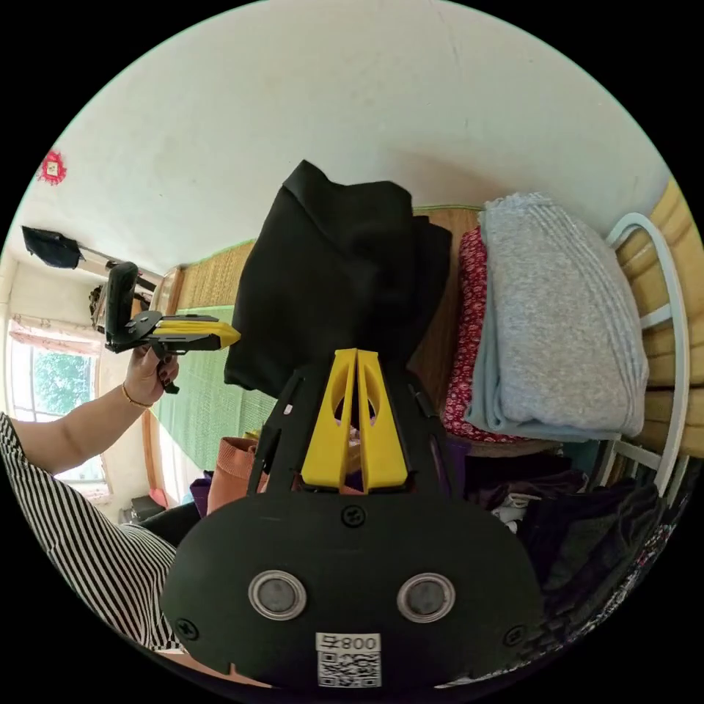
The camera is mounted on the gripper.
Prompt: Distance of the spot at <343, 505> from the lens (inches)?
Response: 2 in

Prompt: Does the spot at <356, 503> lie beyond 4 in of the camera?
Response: No

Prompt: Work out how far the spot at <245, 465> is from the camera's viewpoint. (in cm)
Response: 30 cm

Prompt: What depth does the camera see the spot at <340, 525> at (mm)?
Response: 43 mm

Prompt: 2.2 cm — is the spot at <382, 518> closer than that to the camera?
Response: No

